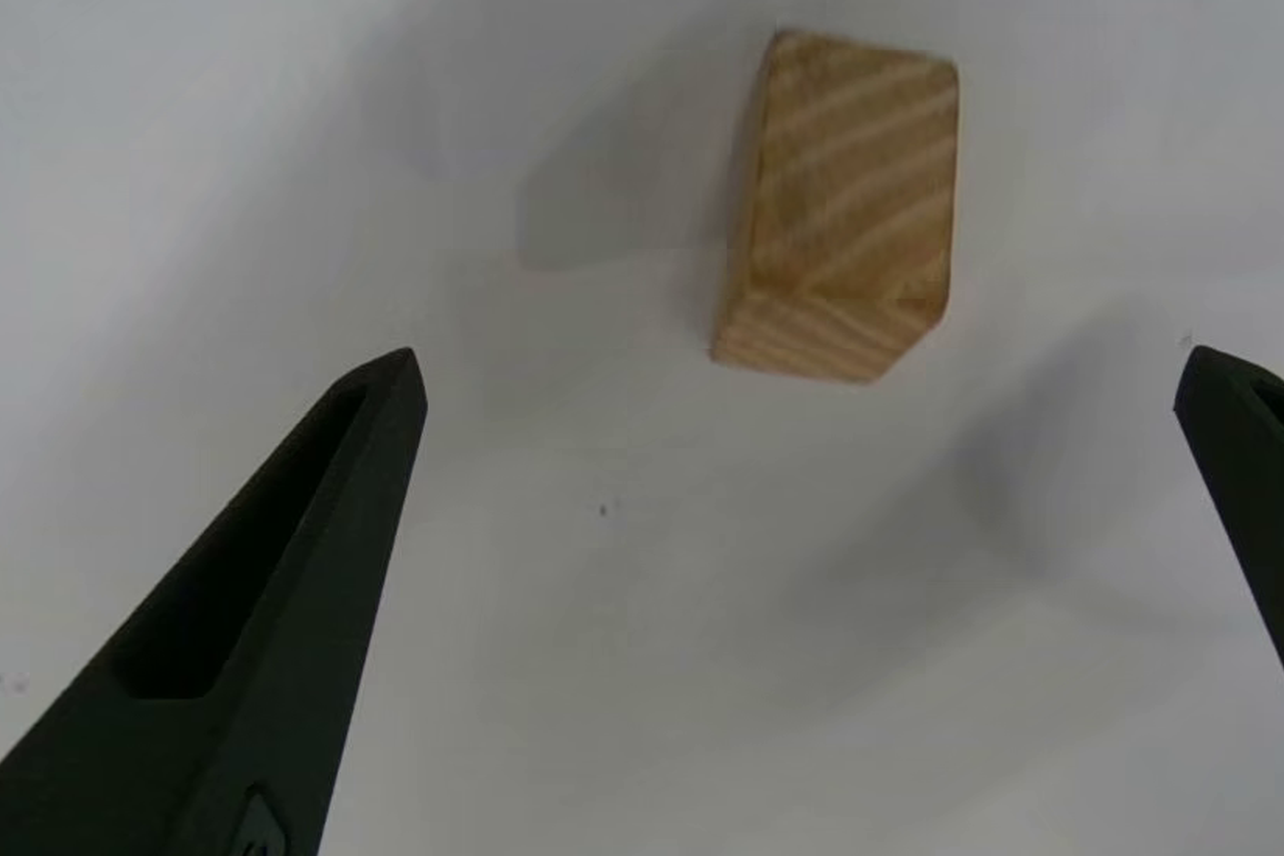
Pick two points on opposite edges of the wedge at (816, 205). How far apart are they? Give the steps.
Physical size ≈ 2.7 cm
Edges: (738, 195), (955, 225)
Size in pixels = √((955 − 738)² + (225 − 195)²) = 219 px
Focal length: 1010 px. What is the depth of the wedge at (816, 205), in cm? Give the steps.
Depth = focal length × physical size / size in pixels = 1010 × 2.7 / 219 = 12.5 cm
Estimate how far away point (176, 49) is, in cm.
12.7
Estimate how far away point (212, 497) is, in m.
0.163
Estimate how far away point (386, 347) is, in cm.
15.0
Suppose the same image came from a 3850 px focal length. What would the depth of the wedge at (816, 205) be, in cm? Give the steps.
Depth = focal length × physical size / size in pixels = 3850 × 2.7 / 219 = 47.5 cm
